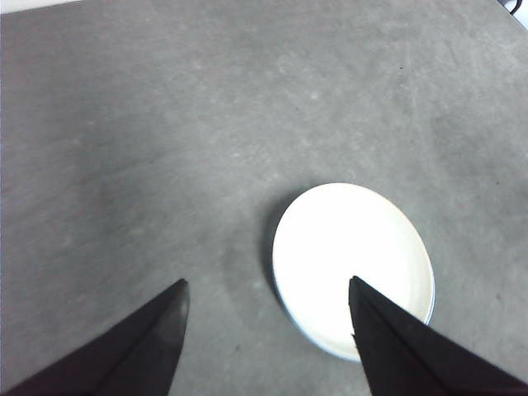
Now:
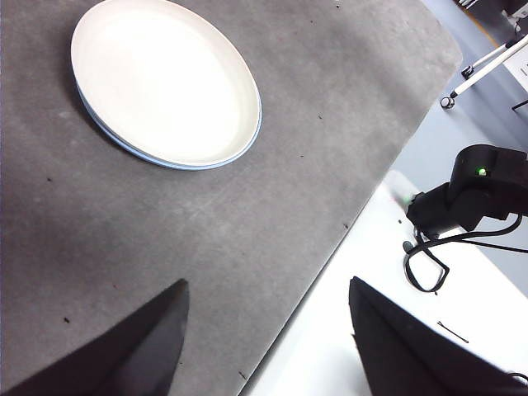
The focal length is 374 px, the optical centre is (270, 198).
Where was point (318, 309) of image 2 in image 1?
out of view
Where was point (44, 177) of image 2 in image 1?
[234, 345]
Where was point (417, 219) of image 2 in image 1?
out of view
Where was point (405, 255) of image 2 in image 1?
out of view
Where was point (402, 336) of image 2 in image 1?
on the gripper
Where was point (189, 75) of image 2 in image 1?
[364, 248]
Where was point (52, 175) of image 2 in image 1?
[240, 343]
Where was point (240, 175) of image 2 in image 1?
hidden
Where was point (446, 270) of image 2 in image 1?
out of view
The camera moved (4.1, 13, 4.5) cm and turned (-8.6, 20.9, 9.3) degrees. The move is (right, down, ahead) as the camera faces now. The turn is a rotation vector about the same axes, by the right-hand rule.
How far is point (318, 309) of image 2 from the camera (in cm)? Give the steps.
Same point in image 1: out of view, so can't triangulate
Estimated depth: about 41.4 cm
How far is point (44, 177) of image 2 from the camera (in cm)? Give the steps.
Same point in image 1: (234, 345)
Lens distortion: small
Without the rotation = (234, 345) rotated by (8.6, -20.9, -9.3) degrees = (113, 309)
Shift in y = 309 - 177 = 132 px
Pixels from centre = 309 - 198 = 111 px
Depth = (focal length * move down - pixels from centre * move ahead) / shift = (374 * 13 - 111 * 4.5) / 132 = (4862 - 499.5) / 132 = 4362.5 / 132 = 33.0 cm
